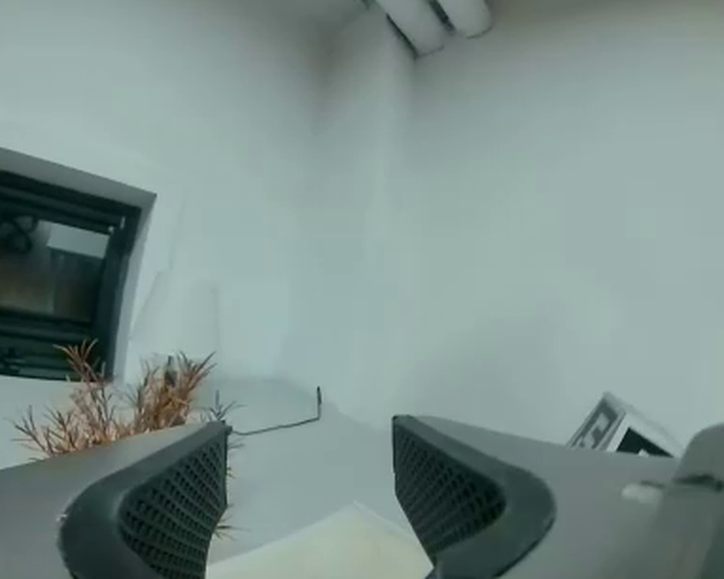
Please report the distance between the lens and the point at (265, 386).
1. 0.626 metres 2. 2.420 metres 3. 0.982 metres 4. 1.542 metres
3
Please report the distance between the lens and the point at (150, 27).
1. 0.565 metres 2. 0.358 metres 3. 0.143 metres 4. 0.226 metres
1
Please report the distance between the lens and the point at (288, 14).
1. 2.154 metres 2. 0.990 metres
2
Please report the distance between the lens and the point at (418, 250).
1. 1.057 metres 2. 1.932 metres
1
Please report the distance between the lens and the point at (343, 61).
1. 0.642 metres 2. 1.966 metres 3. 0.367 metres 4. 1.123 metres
4
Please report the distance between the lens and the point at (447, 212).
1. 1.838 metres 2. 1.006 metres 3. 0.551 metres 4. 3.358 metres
2
